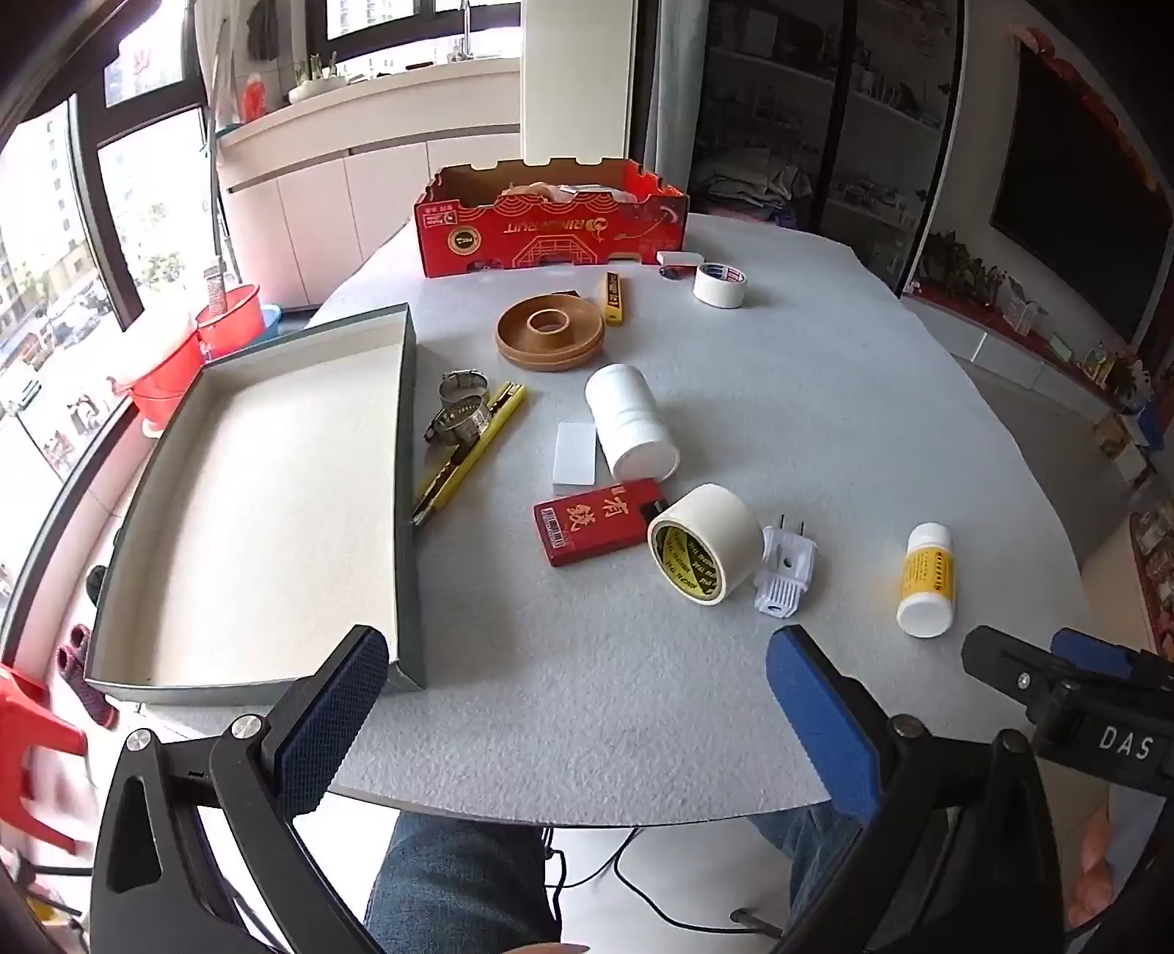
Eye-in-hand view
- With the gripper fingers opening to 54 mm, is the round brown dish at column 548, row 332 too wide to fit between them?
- Yep
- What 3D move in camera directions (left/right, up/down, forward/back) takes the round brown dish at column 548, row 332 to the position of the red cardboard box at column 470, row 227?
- Left 92 mm, up 162 mm, forward 73 mm
